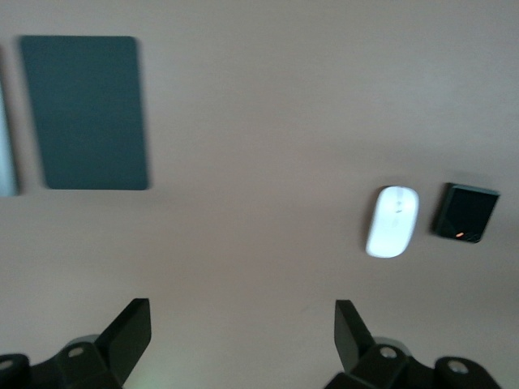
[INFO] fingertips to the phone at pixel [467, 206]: 44cm.
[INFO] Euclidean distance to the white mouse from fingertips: 35cm.
